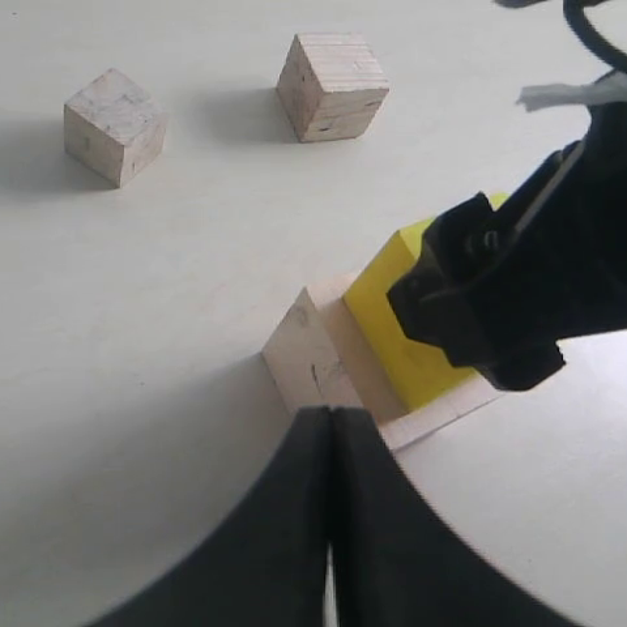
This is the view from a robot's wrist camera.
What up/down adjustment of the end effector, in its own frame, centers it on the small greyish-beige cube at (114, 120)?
0.03 meters up
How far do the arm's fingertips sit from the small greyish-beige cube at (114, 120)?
0.28 meters
